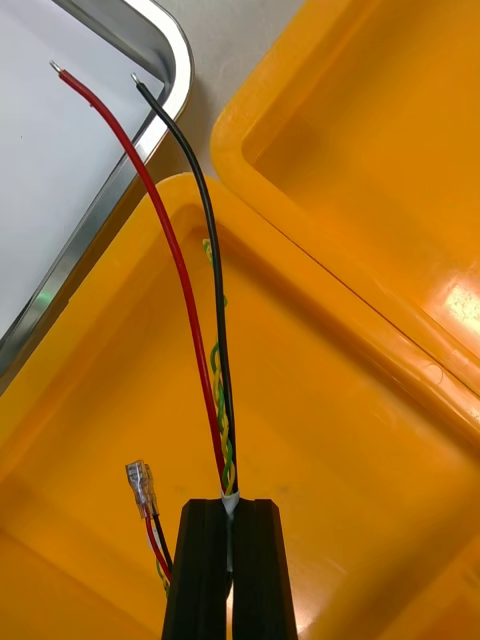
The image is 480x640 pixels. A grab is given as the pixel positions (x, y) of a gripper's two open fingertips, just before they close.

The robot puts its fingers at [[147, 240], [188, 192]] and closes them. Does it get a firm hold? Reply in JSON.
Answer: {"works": false, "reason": "misses"}

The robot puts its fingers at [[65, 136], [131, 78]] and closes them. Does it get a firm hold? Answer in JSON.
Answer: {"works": true}

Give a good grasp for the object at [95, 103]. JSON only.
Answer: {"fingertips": [[86, 127], [118, 94]]}

